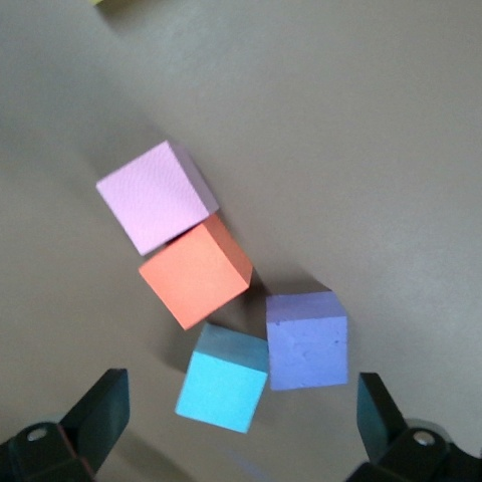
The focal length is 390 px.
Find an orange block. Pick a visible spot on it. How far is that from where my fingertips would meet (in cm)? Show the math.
Where the fingertips would meet: at (243, 392), depth ≈ 16.4 cm
Orange block: at (201, 271), depth ≈ 29.2 cm
Forward = object depth − fingertip depth = 29.2 − 16.4 = 12.8 cm
Right of the fingertips ≈ -4.0 cm
Down from the fingertips ≈ -4.3 cm
Total distance = √(forward² + right² + down²) = √(12.8² + (-4.0)² + (-4.3)²) = 14.1 cm
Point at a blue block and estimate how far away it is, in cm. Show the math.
Position in the image: (223, 386)
Edge pixels: (212, 422), (239, 333)
Apparent size = √((239 − 212)² + (422 − 333)²) = 93 px
Real size ≈ 7.7 cm
Distance = focal length × real size / apparent size = 390 × 7.7 / 93 = 32.3 cm
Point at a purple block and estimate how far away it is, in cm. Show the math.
Position in the image: (159, 196)
Edge pixels: (135, 159), (180, 233)
Apparent size = √((180 − 135)² + (233 − 159)²) = 87 px
Real size ≈ 6.0 cm
Distance = focal length × real size / apparent size = 390 × 6.0 / 87 = 26.9 cm
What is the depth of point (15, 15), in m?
0.31
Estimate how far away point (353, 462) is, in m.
0.39
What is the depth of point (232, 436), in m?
0.39
